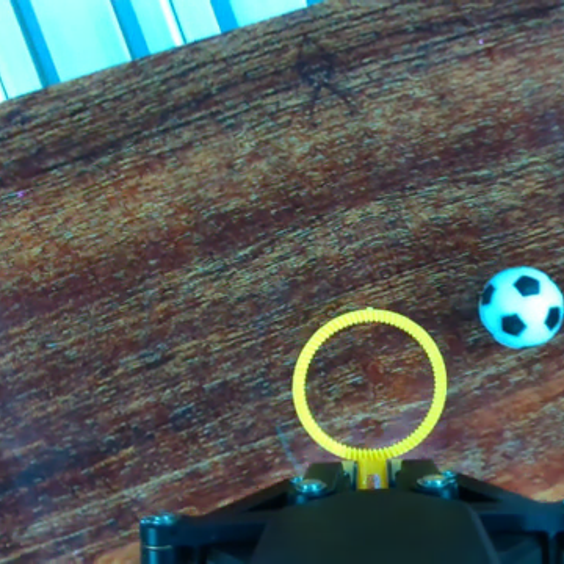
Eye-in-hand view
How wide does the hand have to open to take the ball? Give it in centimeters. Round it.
around 4cm
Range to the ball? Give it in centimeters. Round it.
around 30cm
